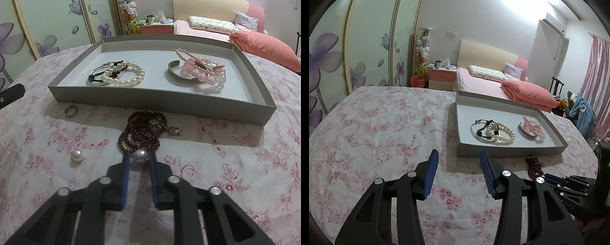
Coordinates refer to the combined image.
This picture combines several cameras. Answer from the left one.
I'd like the distance from the camera to the pearl bead seen at (141, 156). Answer in a sentence. -> The distance from the camera to the pearl bead seen at (141, 156) is 11.9 centimeters.
From this vantage point, how far off is point (107, 13)? Answer in a sentence. -> Point (107, 13) appears at a camera distance of 141.0 centimeters.
Which is the far one, point (196, 67) or point (116, 179)? Answer in a sentence. -> Of point (196, 67) and point (116, 179), the more remote from the camera is point (196, 67).
What is the depth value of point (132, 30)? Answer in a sentence. -> The camera is separated from point (132, 30) by 171.9 centimeters.
Distance from point (134, 70) to the pearl bead seen at (141, 156)? Answer in a sentence. -> The 3D distance between the pearl bead seen at (141, 156) and point (134, 70) comes to 16.0 centimeters.
